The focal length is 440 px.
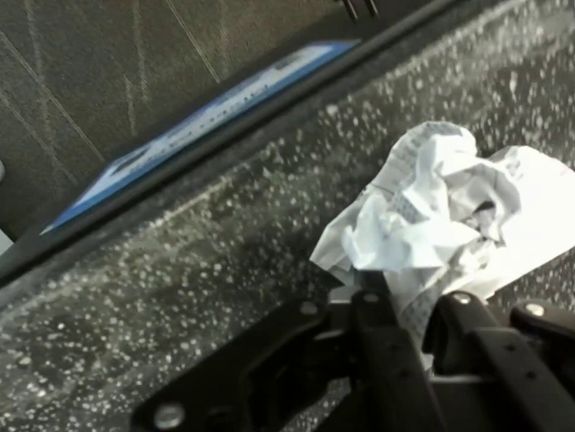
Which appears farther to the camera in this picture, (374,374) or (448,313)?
(448,313)

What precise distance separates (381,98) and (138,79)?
0.881 m

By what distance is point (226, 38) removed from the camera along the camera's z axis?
91.5cm

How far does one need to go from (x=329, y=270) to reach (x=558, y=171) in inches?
3.22

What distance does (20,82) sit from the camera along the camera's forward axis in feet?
2.989

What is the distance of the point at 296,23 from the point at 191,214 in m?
0.859

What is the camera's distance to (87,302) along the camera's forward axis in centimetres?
16.5

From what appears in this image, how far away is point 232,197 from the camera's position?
157 mm

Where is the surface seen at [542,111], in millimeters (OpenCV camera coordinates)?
(96, -39, 160)

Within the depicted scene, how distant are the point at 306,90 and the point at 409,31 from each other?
0.281 ft

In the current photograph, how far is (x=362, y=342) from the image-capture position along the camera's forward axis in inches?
3.84

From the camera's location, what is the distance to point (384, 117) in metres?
0.153

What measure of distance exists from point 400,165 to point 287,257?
0.180 ft

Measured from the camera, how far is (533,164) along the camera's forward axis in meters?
0.132

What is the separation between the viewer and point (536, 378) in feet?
0.275

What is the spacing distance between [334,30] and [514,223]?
0.429 meters

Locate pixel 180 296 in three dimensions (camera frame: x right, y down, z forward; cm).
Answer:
(-4.0, 3.0, 16.8)

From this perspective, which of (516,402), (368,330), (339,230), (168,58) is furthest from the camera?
(168,58)

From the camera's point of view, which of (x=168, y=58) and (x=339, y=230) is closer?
(x=339, y=230)

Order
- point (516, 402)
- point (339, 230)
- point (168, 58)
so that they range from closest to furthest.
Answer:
1. point (516, 402)
2. point (339, 230)
3. point (168, 58)

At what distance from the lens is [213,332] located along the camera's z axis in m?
0.176

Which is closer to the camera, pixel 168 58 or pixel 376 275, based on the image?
pixel 376 275

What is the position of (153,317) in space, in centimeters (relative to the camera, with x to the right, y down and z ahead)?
(-5.1, 3.8, 17.0)
